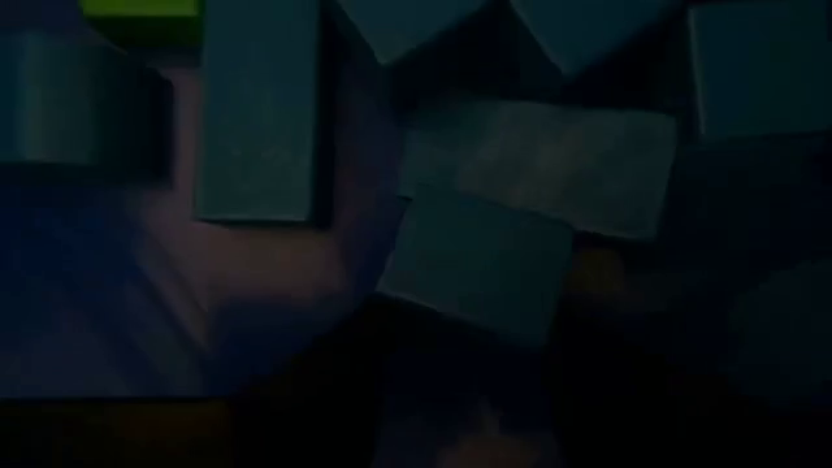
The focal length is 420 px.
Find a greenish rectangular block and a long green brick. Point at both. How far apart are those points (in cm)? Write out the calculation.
Greenish rectangular block: pixel (477, 264), depth ≈ 8.5 cm
Long green brick: pixel (258, 161), depth ≈ 9.2 cm
Offset in the image plane ≈ 5.2 cm
Depth offset = 9.2 - 8.5 = 0.7 cm
Distance = √(offset in the image plane² + depth offset²) = √(5.2² + 0.7²) = 5.2 cm
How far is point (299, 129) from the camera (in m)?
0.093
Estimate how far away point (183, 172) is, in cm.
11.4
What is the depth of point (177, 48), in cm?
11.7
